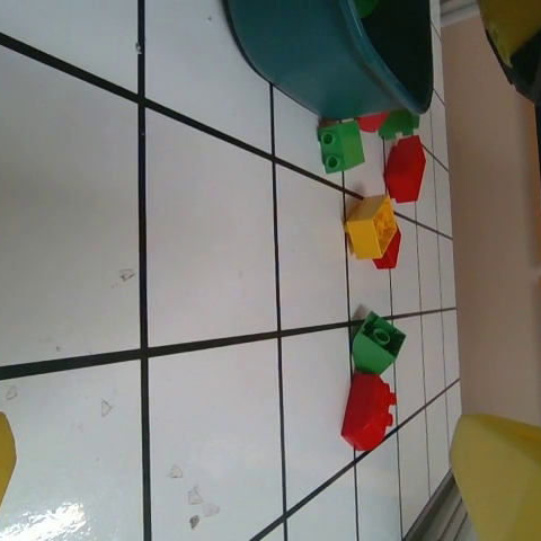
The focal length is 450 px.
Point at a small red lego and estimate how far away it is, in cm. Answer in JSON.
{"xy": [366, 422], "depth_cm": 30.4}
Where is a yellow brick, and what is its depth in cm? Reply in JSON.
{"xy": [371, 225], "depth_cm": 31.6}
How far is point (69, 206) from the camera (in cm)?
14.9
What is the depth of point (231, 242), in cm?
22.0
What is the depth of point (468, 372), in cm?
65.4
